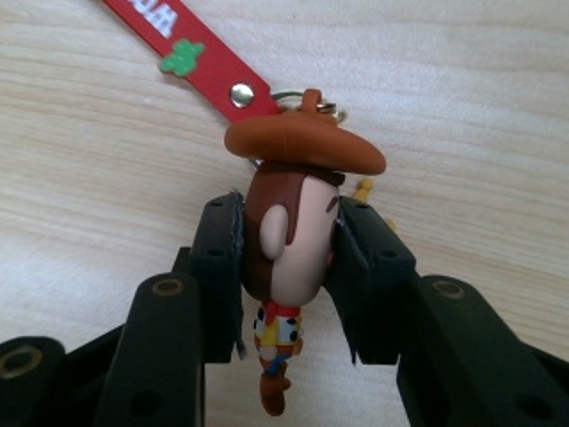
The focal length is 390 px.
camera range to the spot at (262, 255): 8.8 centimeters
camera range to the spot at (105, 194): 12.2 centimeters
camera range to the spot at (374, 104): 13.2 centimeters
